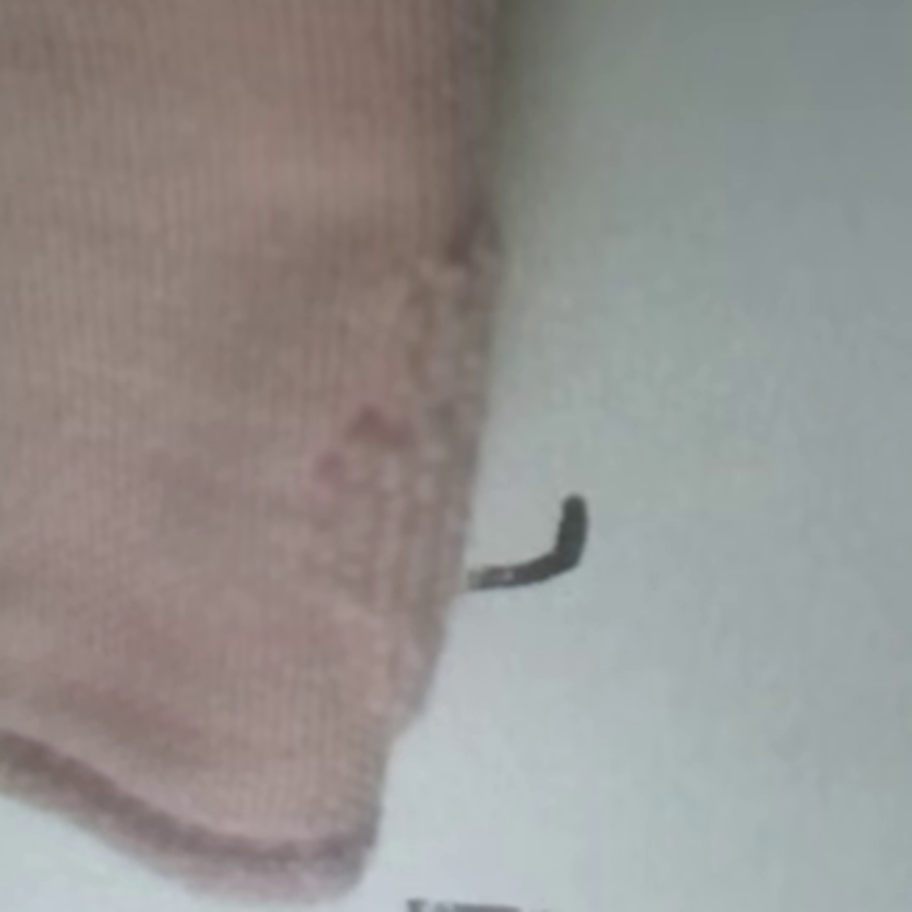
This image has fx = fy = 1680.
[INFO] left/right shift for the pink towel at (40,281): 26mm to the left
